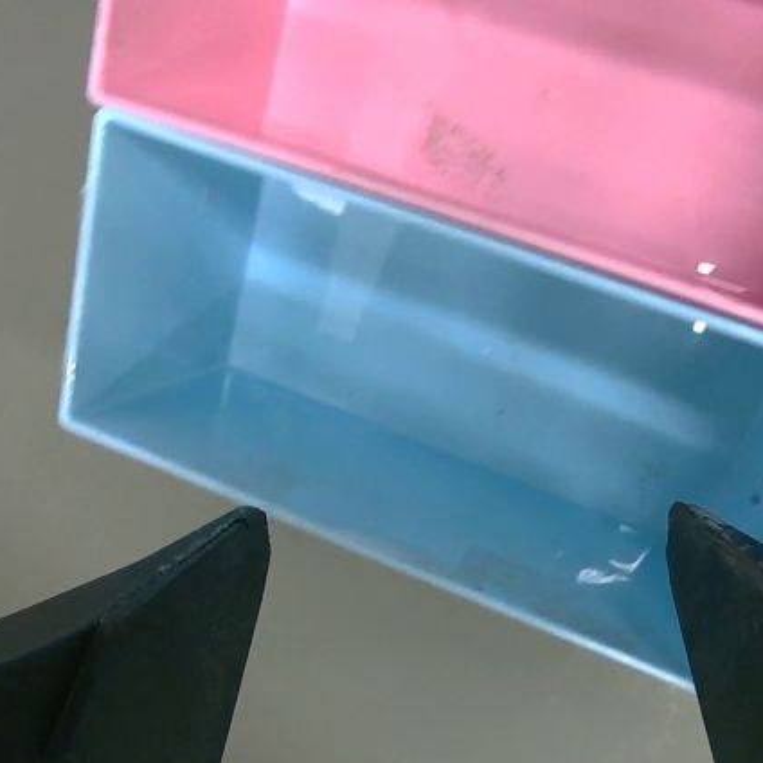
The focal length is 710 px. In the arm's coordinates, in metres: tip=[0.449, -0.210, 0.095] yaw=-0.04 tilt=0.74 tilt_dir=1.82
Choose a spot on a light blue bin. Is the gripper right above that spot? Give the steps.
Light blue bin: pixel (479, 412)
Going straight down, the gripper lands at: (523, 457)
Offset right in the picture ≈ -0.015 m
Offset up in the picture ≈ 0.013 m
Picture right, in the arm's axes = (cos(yaw), sin(yaw)) = (cos(-0.04), sin(-0.04)) = (0.999, -0.040)
Picture up, in the arm's axes = (-sin(yaw), cos(yaw)) = (0.040, 0.999)
Move = offset right · picture right + offset up · picture up = -0.015 · (0.999, -0.040) + 0.013 · (0.040, 0.999) = (-0.014, 0.014) m
Goal = tip + move = (0.449, -0.210) + (-0.014, 0.014) = (0.435, -0.196) m
Distance to move = √((-0.014)² + 0.014²) = 0.01980 m
Lined up (within 0.02 m)? 0.01980 < 0.02, so yes
